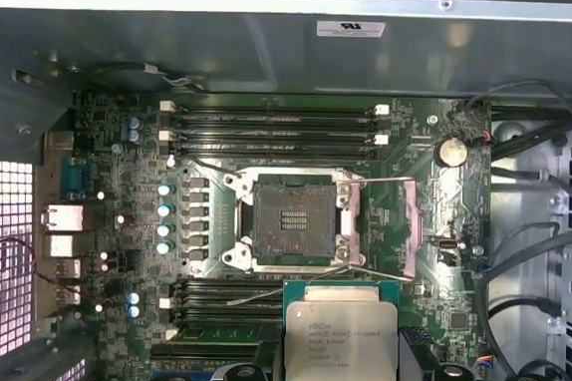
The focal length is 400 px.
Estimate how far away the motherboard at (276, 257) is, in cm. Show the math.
Real size ≈ 30.6 cm
Edge pixels: (49, 257), (486, 257)
Size in pixels = 486 - 49 = 437 px
Depth = focal length * real size / size in pixels = 400 * 30.6 / 437 = 28.0 cm
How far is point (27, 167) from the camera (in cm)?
24.4
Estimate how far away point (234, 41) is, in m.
0.195
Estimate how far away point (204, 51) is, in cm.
21.1
